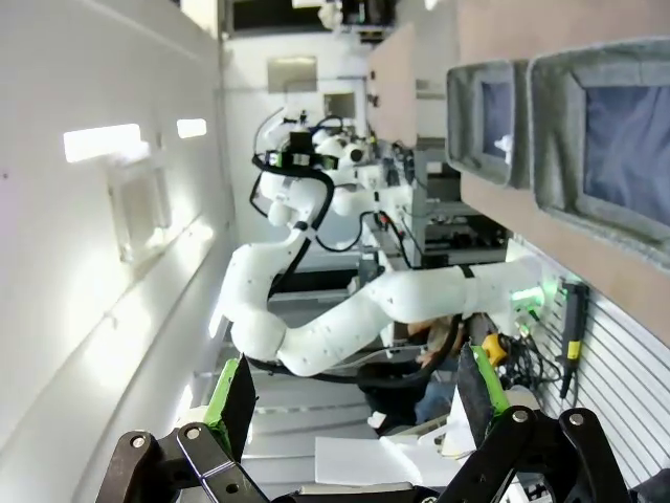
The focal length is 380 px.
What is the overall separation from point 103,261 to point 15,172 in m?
0.902

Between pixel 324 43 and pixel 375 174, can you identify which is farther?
pixel 324 43

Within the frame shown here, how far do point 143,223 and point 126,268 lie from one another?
0.495 m

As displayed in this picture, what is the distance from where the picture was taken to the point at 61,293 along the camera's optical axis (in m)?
1.647

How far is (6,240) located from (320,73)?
513.2 centimetres

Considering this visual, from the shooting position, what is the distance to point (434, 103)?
5.891 feet

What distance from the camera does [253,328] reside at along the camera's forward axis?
2.530ft

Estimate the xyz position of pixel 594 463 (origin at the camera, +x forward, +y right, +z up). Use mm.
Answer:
(72, 67, -51)

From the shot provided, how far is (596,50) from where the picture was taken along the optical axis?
0.305 metres

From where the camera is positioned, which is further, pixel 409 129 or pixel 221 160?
pixel 221 160

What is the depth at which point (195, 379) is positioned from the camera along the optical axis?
3461 millimetres

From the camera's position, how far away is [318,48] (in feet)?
17.228

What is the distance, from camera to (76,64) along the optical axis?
5.805ft

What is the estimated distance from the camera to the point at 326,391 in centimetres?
443.0

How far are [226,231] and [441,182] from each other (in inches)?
142.74

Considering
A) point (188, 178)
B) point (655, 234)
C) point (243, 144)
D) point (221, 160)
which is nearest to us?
point (655, 234)

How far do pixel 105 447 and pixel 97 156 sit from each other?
71.47 inches

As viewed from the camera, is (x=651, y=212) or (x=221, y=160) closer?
(x=651, y=212)

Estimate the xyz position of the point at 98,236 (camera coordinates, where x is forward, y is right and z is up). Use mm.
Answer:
(2083, -1464, 169)

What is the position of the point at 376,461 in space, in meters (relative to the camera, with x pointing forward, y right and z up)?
(0.999, 0.123, -0.570)

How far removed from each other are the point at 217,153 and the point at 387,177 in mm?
3515

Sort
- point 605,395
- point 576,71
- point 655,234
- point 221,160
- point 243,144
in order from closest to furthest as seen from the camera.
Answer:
point 655,234 < point 576,71 < point 605,395 < point 221,160 < point 243,144

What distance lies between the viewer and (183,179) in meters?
3.667
